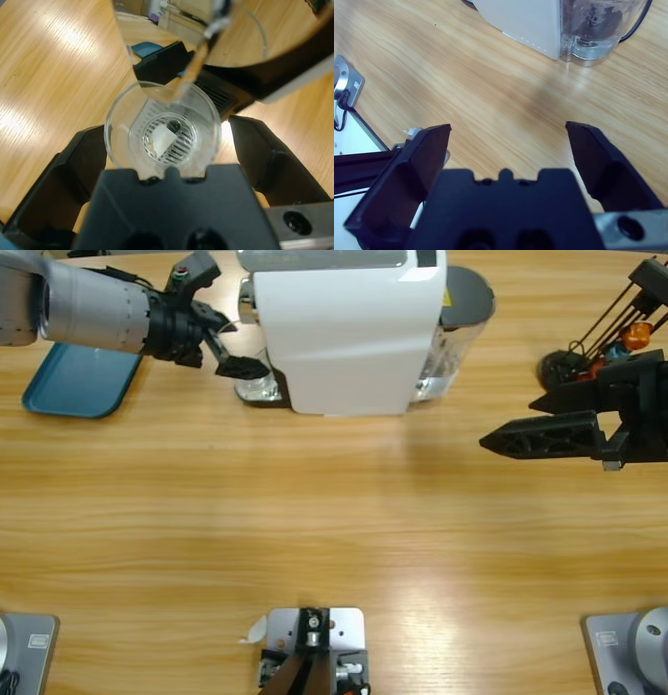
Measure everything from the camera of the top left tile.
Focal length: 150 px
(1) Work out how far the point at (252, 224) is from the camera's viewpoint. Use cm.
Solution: 4.1
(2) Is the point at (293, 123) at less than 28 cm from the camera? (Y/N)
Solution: Y.
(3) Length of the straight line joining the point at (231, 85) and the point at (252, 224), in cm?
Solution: 6.4
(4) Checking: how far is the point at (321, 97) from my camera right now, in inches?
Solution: 8.0
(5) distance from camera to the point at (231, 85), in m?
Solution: 0.080
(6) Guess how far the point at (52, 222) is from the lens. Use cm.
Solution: 6.4
